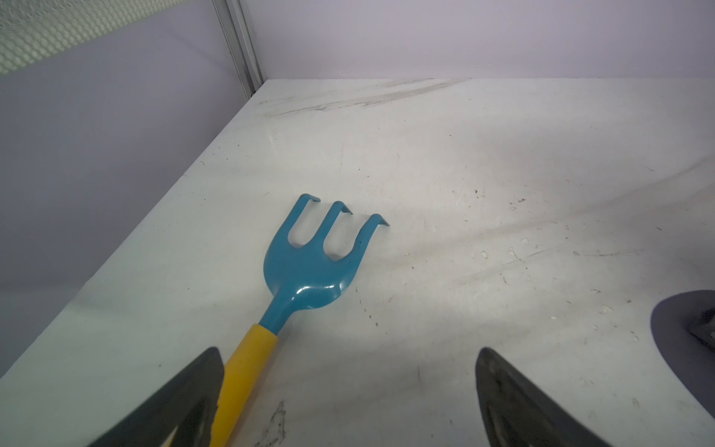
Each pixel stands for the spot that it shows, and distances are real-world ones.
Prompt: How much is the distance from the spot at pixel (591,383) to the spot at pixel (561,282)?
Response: 5.4 cm.

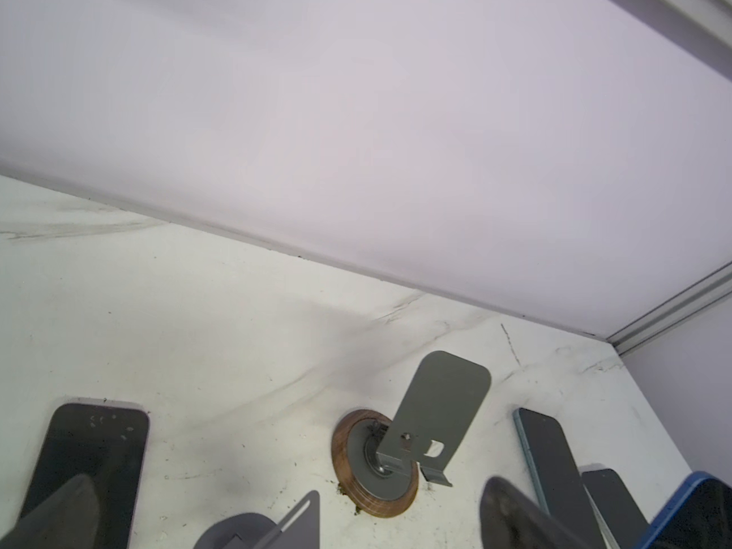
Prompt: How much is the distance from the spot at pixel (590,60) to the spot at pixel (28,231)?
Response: 59.5 cm.

